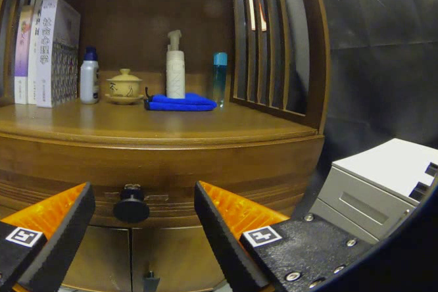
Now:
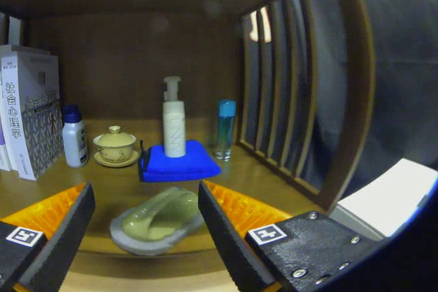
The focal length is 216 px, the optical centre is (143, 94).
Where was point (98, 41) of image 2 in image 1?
[114, 6]
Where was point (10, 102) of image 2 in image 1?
[45, 33]
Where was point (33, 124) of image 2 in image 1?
[58, 57]
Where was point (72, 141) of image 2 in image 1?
[88, 76]
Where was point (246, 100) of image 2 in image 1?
[236, 54]
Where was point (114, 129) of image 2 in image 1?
[125, 71]
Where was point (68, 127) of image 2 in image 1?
[86, 63]
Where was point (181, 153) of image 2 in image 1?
[181, 96]
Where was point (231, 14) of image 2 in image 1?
out of view
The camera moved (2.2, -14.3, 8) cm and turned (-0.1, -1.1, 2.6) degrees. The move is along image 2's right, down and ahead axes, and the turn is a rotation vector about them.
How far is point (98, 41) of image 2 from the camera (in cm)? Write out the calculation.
Match in image 1: (114, 6)
Lens distortion: too large to triangulate
Estimated depth: about 49.0 cm
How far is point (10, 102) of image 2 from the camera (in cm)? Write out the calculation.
Match in image 1: (45, 33)
Lens distortion: too large to triangulate
Estimated depth: about 30.8 cm
